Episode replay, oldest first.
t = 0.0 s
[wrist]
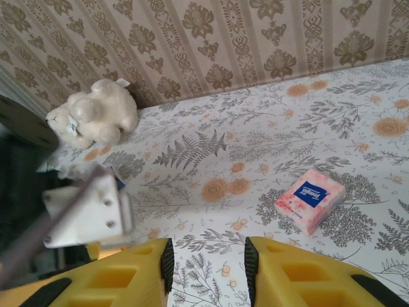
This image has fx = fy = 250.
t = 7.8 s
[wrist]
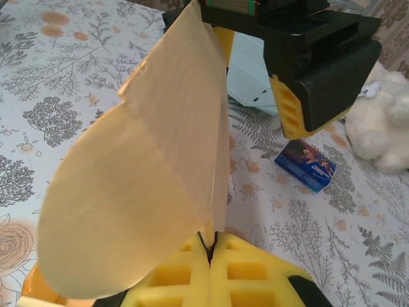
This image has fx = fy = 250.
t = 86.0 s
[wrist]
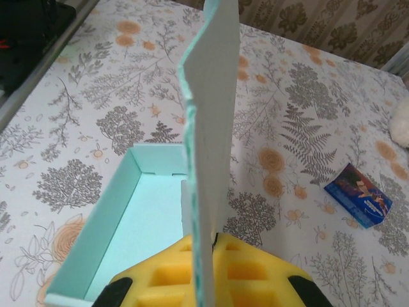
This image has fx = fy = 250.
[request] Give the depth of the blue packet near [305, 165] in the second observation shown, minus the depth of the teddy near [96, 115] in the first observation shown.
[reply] -214mm.
